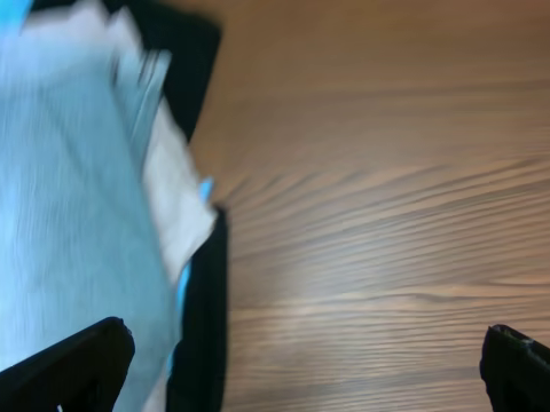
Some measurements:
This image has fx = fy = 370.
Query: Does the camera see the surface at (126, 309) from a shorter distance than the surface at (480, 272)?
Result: Yes
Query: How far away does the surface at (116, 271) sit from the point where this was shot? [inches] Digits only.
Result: 11.0
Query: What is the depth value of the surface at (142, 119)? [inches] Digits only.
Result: 13.5
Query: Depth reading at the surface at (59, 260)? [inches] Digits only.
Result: 11.1
